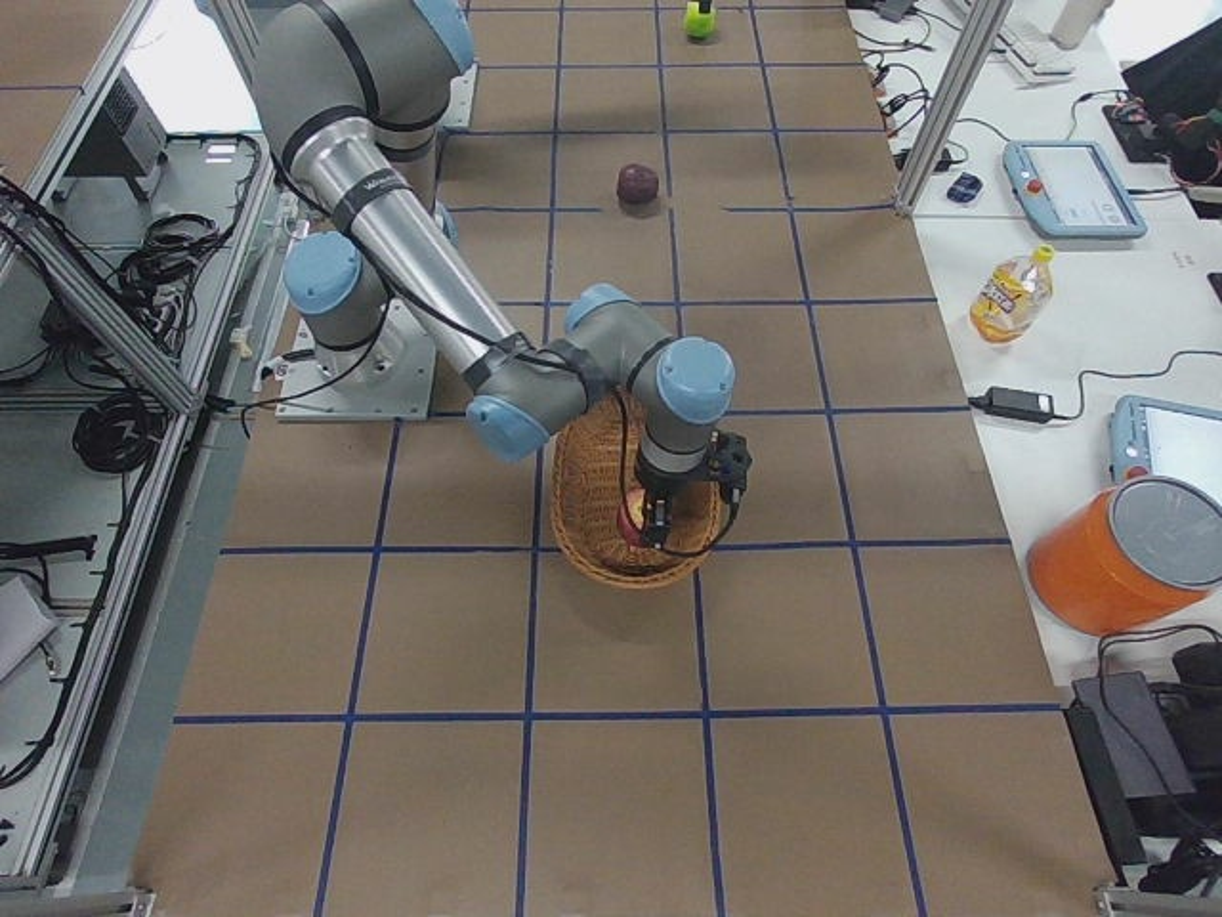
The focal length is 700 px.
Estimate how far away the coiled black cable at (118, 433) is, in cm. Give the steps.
Edges: (73, 433), (163, 433)
Physical span ≈ 24.5 cm
Span in pixels = 163 − 73 = 90 px
Depth = focal length × physical span / span in pixels = 700 × 24.5 / 90 = 190.6 cm
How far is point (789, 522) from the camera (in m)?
1.08
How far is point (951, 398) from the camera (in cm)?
118.3
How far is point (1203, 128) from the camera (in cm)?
151.2
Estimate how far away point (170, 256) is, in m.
2.21
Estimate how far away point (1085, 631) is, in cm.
106.2
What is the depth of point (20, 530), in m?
1.78
